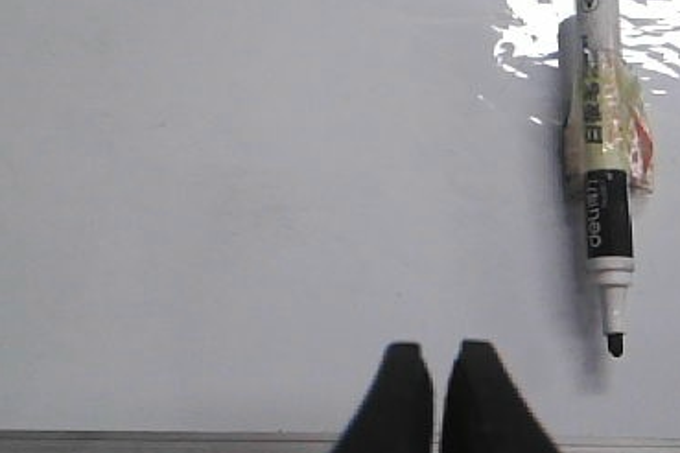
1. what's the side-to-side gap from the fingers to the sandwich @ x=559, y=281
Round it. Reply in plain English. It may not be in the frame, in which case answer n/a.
n/a
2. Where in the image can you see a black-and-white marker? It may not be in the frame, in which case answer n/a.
x=599, y=177
